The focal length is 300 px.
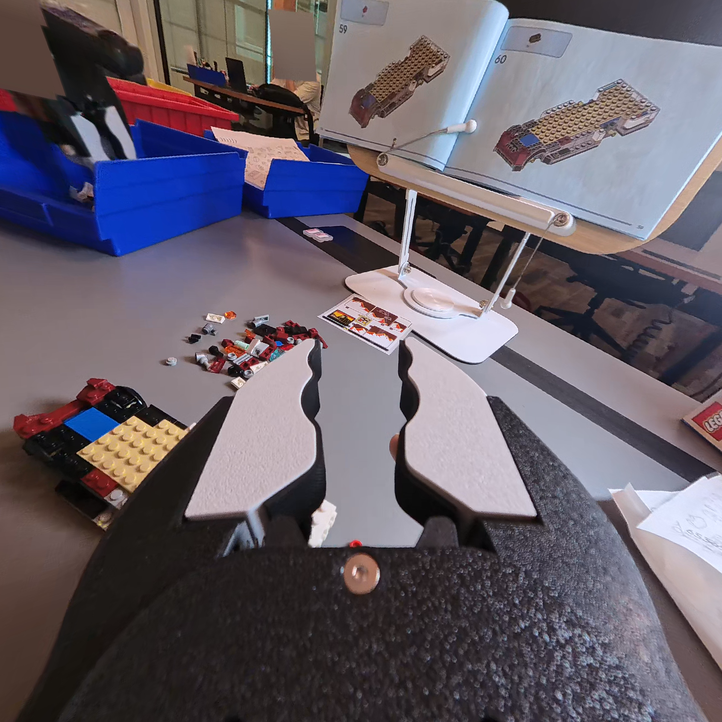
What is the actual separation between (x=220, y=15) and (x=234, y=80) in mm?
3669

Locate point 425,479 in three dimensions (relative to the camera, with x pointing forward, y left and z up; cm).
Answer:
(6.8, -1.4, -2.7)

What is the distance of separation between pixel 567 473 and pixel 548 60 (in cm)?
35.6

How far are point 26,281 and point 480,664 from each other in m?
0.44

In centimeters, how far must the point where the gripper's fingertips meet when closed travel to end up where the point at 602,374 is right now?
40.5

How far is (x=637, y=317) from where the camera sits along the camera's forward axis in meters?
2.80

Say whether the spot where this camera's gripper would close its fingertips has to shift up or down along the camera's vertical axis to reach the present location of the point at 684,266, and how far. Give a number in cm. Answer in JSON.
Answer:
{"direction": "up", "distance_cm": 35.2}

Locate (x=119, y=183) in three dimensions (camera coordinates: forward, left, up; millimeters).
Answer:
(325, 259, 191)

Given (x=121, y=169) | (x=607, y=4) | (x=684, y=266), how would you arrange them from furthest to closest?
1. (x=684, y=266)
2. (x=121, y=169)
3. (x=607, y=4)

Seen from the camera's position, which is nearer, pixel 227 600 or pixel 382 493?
pixel 227 600

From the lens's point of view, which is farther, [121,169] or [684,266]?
[684,266]

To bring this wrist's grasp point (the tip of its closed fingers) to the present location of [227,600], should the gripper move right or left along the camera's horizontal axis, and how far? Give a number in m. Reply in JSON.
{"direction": "left", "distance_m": 0.020}

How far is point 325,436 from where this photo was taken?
232 millimetres

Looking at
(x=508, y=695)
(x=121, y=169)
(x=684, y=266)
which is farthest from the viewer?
(x=684, y=266)

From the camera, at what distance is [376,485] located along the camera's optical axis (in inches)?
8.28

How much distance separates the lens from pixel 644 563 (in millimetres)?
207

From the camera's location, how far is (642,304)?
1.74m

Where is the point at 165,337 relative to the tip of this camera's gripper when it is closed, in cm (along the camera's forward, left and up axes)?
(13.2, 17.8, 1.3)

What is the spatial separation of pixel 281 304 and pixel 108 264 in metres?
0.20

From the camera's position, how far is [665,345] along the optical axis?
237.1 cm

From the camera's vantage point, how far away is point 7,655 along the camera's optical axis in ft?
0.40

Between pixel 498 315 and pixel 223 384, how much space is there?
39.2cm

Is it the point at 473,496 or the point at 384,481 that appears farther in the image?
the point at 384,481

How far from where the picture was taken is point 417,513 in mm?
74

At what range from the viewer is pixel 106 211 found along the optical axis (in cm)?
32.6

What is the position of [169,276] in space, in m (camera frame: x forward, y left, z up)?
(0.356, 0.225, 0.099)

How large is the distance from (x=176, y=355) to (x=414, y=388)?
0.24 meters
